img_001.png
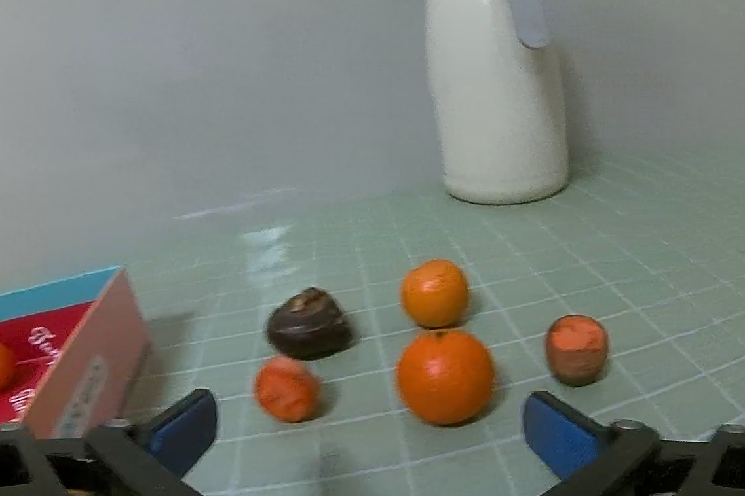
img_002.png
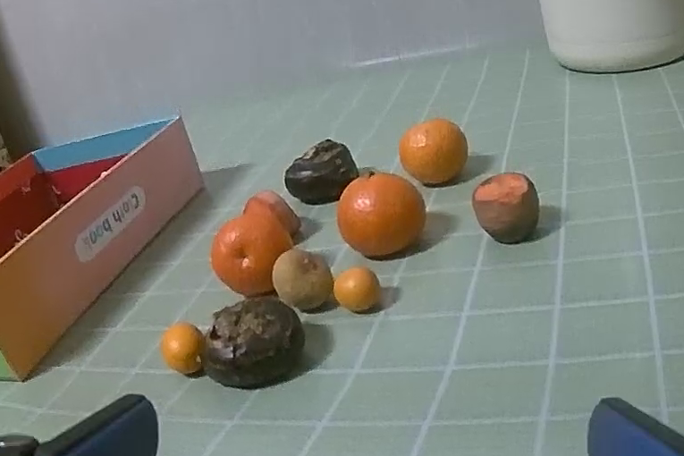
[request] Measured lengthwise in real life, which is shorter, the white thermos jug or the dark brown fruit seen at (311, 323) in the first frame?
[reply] the dark brown fruit
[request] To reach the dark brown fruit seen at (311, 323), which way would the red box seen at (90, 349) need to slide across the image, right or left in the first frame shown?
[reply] right
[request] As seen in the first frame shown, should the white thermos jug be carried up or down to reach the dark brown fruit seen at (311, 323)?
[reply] down
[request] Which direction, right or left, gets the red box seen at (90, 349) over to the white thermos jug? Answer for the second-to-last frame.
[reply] right
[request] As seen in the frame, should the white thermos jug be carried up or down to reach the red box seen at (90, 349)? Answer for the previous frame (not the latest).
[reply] down
